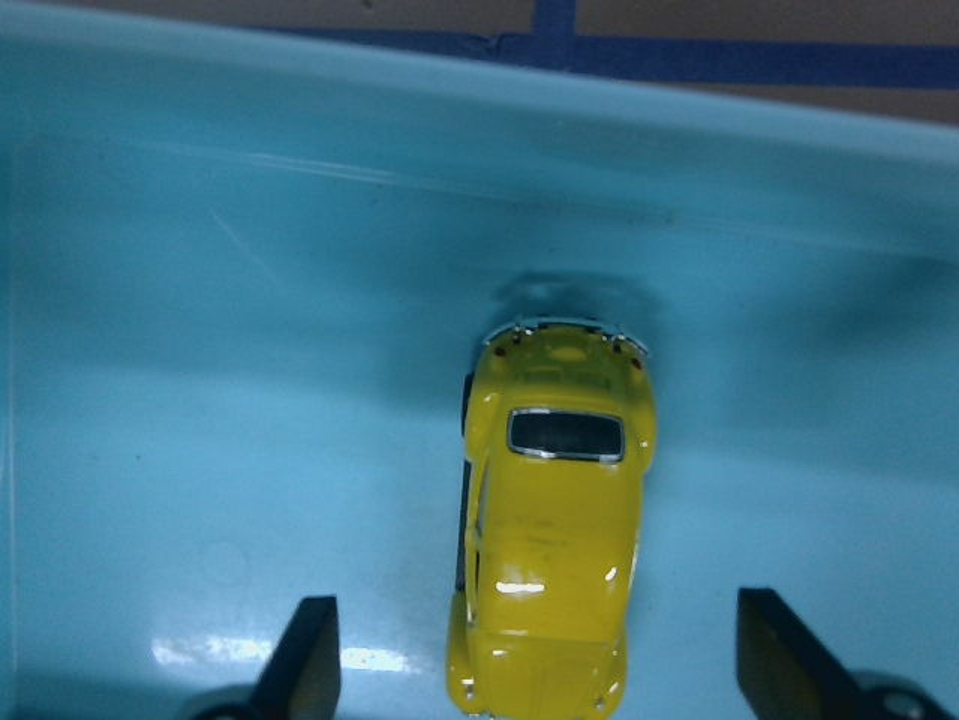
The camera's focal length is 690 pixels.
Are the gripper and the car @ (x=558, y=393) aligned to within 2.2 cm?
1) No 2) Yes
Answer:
1
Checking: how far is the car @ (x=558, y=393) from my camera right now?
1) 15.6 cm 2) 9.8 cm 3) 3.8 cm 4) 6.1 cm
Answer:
1
